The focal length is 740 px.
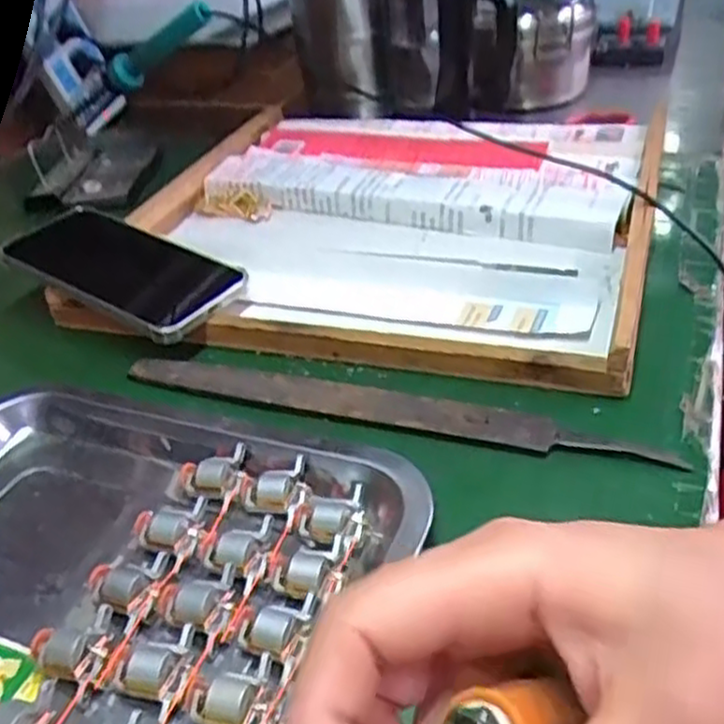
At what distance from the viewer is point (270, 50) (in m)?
0.831

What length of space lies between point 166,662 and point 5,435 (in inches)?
7.38

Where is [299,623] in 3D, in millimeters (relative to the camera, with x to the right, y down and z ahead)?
(-23, 98, 276)

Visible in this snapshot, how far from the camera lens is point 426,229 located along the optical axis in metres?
0.548

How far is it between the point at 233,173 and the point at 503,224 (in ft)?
0.794

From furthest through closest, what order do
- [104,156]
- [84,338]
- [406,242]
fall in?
1. [104,156]
2. [406,242]
3. [84,338]

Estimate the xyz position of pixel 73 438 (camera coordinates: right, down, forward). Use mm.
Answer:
(-156, 41, 398)

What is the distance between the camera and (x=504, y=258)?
20.81 inches

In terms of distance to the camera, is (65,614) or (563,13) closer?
(65,614)

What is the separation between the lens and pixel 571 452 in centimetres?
34.8

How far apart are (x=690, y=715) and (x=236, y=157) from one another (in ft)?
1.945

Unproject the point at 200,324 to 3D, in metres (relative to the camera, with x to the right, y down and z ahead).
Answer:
(-0.099, -0.023, 0.454)

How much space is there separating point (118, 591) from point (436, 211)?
35.2 cm

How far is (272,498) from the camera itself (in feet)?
1.104

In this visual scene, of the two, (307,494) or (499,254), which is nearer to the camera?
(307,494)

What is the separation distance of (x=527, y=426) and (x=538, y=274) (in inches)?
4.64

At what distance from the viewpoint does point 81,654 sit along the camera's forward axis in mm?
273

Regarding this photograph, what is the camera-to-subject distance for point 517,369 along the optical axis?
15.26 inches

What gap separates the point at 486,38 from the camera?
2.336ft

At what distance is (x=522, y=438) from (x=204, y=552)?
15.6 centimetres

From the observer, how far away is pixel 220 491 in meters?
0.344

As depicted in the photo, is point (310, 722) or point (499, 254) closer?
point (310, 722)

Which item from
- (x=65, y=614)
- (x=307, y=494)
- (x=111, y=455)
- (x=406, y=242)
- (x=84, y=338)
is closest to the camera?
(x=65, y=614)
